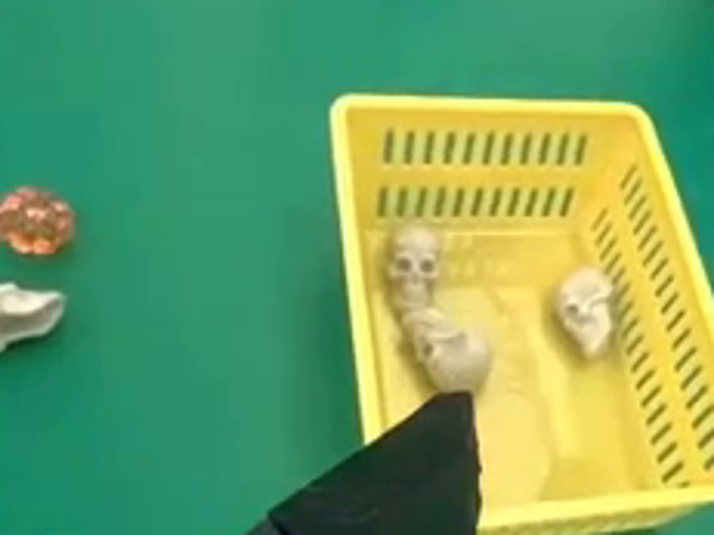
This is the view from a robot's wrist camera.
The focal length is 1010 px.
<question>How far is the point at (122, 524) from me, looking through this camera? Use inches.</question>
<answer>12.3 inches.</answer>
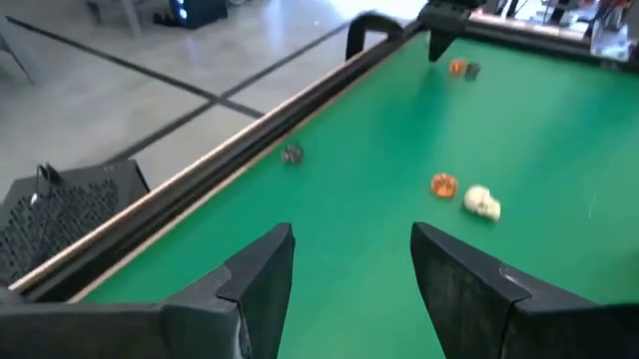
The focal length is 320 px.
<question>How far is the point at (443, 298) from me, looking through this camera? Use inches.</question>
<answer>3.3 inches.</answer>
